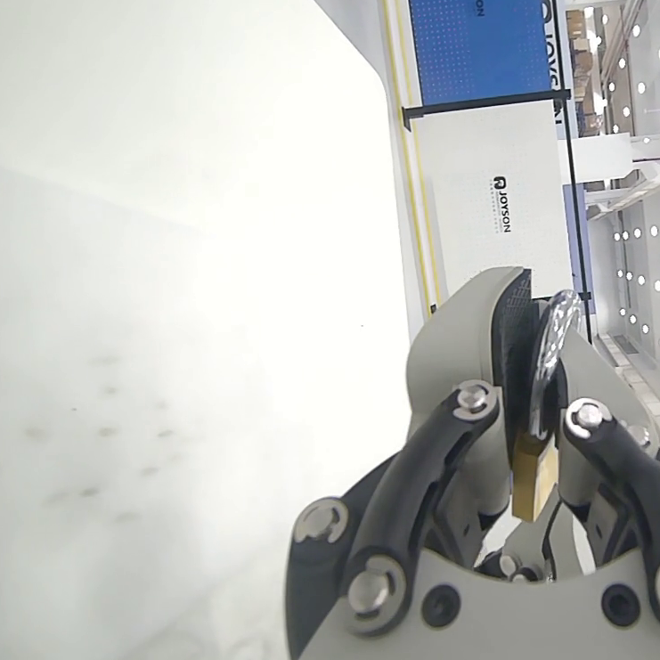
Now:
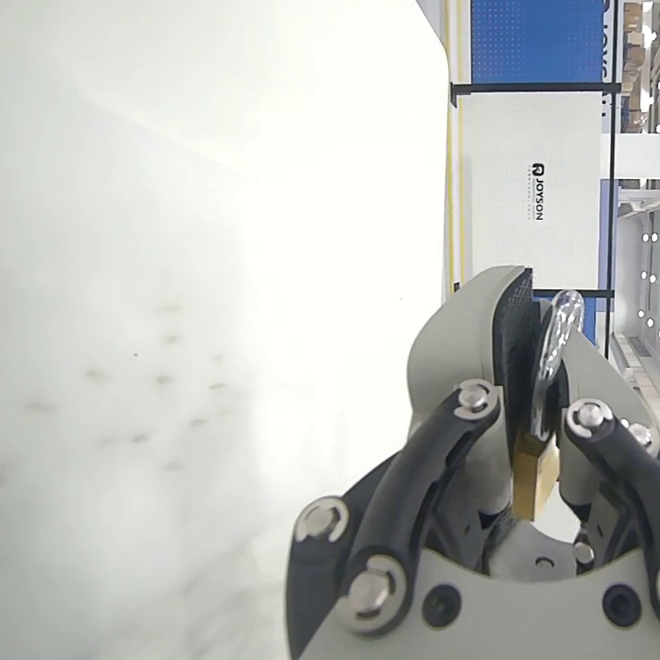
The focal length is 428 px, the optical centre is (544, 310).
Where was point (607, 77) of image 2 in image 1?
[557, 85]
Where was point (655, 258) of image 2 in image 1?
[628, 256]
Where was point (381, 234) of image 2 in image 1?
[331, 263]
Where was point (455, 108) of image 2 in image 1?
[409, 131]
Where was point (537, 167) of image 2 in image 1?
[498, 180]
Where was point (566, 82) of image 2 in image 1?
[516, 94]
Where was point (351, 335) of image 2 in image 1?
[310, 367]
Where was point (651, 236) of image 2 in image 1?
[622, 234]
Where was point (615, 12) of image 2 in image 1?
[556, 20]
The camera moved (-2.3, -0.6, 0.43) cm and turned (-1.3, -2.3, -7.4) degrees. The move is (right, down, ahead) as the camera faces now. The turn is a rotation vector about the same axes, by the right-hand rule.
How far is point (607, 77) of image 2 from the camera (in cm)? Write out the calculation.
Match in image 1: (557, 85)
Lens distortion: small
With the camera's turn undone = (557, 85) rotated by (1.3, 2.3, 7.4) degrees = (604, 76)
Parallax in x = 604 - 607 = -3 px, too small to triangulate
Depth ≈ 263.8 cm
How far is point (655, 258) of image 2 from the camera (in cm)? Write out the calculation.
Match in image 1: (628, 256)
Lens distortion: small
With the camera's turn undone = (628, 256) rotated by (1.3, 2.3, 7.4) degrees = (653, 258)
Parallax in x = 653 - 655 = -2 px, too small to triangulate
Depth ≈ 1033.0 cm
